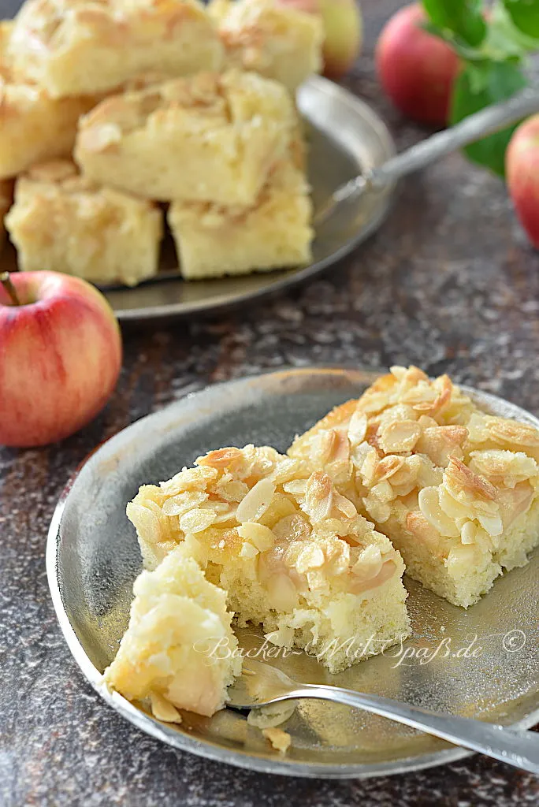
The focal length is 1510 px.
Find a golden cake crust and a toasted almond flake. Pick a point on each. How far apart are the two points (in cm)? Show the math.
Golden cake crust: pixel (190, 138), depth: about 54.8 cm
Toasted almond flake: pixel (436, 512), depth: about 43.1 cm
Offset across the image: about 14.9 cm
Depth offset = 54.8 - 43.1 = 11.7 cm
Total distance = sqrt(offset across the image^2 + depth offset^2) = sqrt(14.9^2 + 11.7^2) = 18.9 cm
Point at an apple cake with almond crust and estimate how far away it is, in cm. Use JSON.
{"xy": [279, 552], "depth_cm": 42.2}
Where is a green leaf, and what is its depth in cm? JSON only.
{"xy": [482, 98], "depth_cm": 63.8}
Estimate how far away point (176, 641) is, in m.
0.39
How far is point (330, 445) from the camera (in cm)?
45.0
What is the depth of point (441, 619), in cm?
43.1
